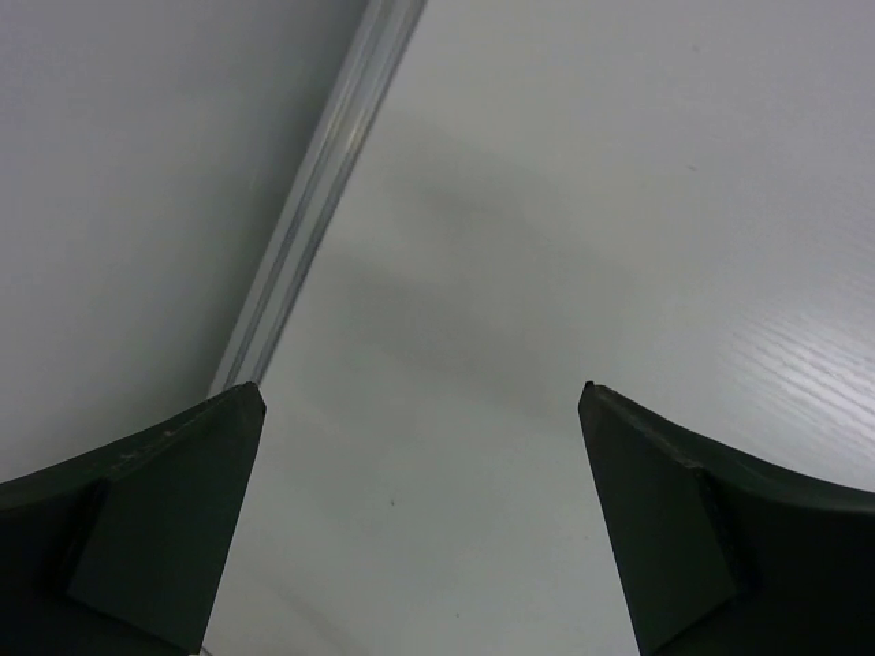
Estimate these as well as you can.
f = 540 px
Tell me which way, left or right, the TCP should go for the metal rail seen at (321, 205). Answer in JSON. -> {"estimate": "left"}
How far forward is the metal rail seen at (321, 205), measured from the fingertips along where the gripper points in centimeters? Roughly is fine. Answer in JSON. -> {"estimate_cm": 19}
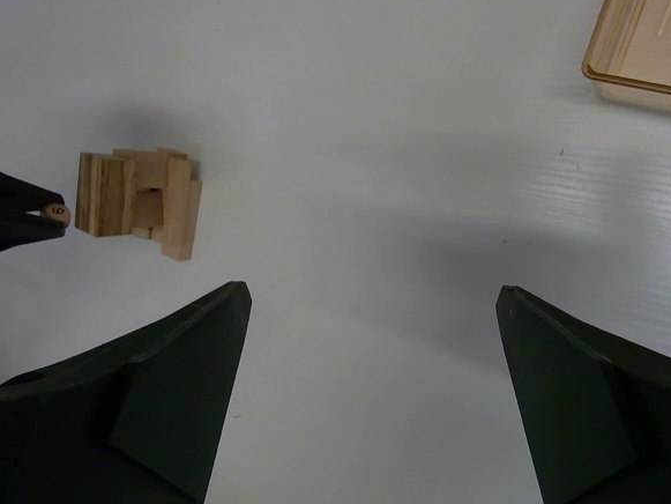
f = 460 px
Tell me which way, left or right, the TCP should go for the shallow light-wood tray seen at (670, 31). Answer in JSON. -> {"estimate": "right"}
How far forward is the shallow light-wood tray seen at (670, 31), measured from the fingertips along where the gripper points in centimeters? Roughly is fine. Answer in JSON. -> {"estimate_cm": 15}
